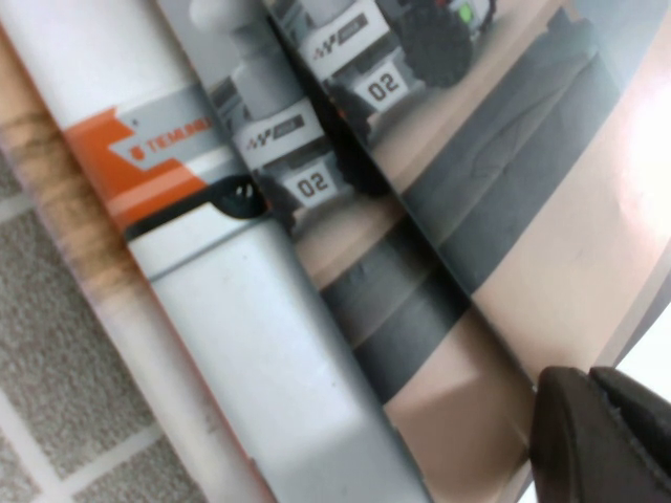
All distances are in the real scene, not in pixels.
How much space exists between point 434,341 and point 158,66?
0.214ft

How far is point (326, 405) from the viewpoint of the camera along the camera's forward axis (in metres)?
0.105

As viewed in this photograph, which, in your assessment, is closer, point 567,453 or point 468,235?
point 567,453

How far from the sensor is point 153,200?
0.305 ft

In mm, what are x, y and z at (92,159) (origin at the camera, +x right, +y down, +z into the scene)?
(-33, -14, 89)

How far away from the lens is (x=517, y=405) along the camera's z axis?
12.3 centimetres

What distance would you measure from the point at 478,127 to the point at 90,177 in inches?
2.69

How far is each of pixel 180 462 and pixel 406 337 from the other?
1.70 inches

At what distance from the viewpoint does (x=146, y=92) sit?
0.304 feet

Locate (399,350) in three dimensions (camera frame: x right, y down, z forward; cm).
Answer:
(1.2, 1.6, 11.1)

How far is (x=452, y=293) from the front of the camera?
11.8cm

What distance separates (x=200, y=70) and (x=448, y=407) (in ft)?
0.235

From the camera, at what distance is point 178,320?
9.5cm

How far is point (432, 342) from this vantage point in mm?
115

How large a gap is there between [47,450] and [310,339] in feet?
0.140

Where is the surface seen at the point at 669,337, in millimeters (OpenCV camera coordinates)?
(101, 23, 192)

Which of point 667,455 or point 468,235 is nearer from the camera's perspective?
point 667,455

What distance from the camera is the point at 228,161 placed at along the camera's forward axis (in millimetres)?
99

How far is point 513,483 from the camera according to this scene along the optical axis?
0.121m
